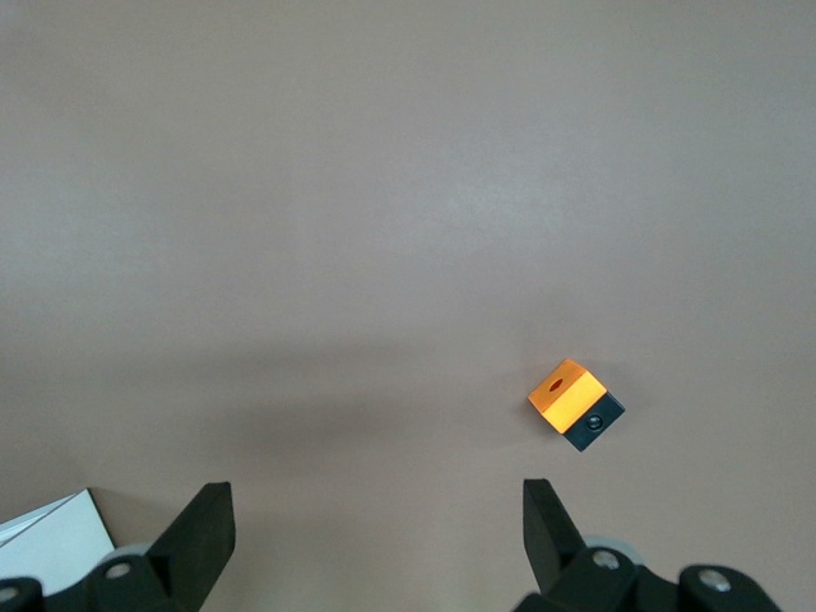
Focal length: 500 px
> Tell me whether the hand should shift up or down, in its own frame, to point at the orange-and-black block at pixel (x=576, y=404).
The gripper should go down.
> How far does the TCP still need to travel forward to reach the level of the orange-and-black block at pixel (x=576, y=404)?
15.0 in along the approach axis.
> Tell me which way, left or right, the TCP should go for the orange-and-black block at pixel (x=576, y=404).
The answer is right.
